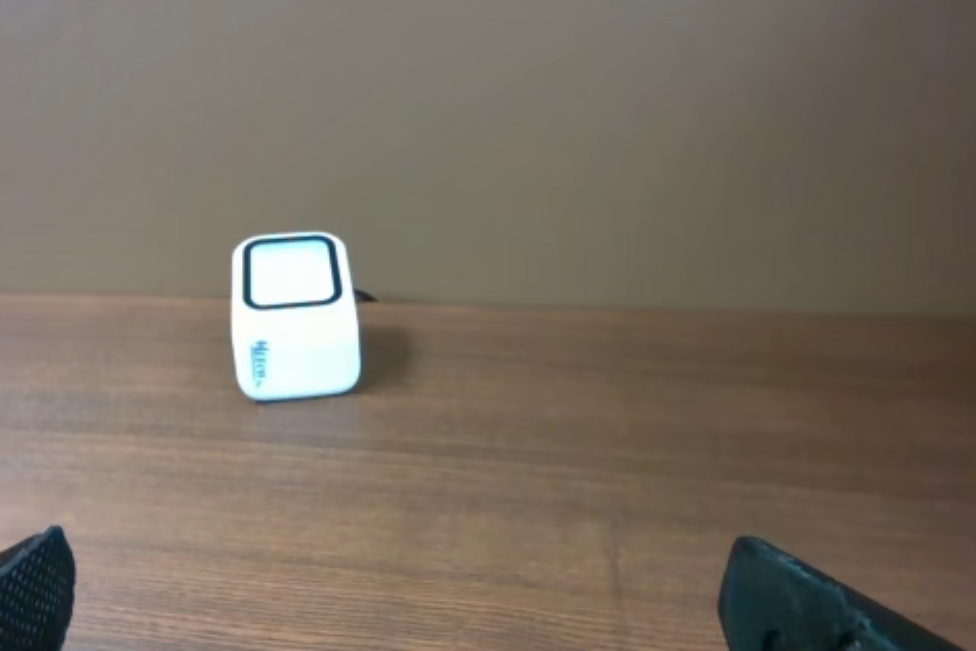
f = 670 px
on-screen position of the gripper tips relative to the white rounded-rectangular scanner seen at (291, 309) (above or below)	Below
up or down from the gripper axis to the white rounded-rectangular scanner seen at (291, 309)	Down
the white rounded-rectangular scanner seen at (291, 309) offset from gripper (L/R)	Left 7.9 cm
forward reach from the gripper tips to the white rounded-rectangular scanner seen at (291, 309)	37.0 cm
